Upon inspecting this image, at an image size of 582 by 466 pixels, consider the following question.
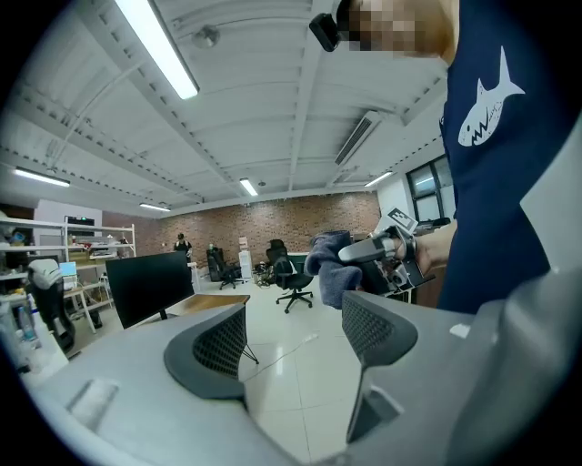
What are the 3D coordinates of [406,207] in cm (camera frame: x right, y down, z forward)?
(367.3, -73.1, 368.3)

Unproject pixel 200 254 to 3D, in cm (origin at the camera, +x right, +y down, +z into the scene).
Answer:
(-326.7, 88.2, 429.9)

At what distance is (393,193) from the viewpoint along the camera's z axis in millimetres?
4176

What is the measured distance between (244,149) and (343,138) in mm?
1990

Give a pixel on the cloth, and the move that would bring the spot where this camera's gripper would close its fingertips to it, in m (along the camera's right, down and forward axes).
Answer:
(328, 265), offset (0.047, 0.001, 0.091)

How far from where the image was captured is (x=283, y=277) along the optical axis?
2.057 metres

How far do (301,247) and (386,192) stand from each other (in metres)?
3.813

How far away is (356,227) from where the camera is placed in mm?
4972

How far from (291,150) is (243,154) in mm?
1013

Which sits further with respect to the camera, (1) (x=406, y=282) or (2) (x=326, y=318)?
(2) (x=326, y=318)

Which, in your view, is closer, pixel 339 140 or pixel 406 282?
pixel 406 282

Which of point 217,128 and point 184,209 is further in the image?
point 184,209

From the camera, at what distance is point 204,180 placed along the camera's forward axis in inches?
127.23

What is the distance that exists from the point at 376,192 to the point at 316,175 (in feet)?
10.160

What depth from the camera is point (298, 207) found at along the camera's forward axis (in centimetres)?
490.7

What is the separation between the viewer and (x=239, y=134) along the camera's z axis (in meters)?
1.947

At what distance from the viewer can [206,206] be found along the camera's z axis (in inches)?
179.42

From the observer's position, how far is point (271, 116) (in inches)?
66.97
